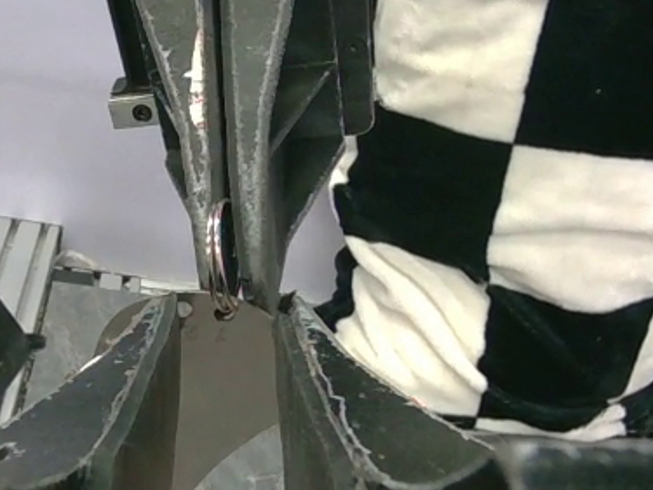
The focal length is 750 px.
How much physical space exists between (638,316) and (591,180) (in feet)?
0.518

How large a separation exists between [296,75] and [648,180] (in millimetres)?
418

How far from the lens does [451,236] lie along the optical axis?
1.947 feet

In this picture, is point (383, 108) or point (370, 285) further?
point (370, 285)

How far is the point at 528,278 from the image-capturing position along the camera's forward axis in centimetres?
59.4

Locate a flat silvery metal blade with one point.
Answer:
(223, 400)

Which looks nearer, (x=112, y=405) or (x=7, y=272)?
(x=112, y=405)

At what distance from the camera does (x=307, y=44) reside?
0.631ft

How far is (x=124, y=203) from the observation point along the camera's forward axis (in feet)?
2.458

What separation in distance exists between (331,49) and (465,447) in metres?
0.139

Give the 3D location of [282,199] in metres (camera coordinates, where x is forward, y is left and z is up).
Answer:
(0.181, 0.011, 0.011)

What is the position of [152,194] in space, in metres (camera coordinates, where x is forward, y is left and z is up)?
(0.749, 0.178, 0.051)

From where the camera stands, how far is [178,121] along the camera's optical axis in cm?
16.0

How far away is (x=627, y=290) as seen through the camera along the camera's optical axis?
611 millimetres

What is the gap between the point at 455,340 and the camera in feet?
2.030

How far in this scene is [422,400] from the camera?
0.639 m

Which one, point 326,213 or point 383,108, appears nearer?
point 383,108

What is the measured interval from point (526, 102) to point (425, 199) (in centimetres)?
11.3

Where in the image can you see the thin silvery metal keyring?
(215, 250)
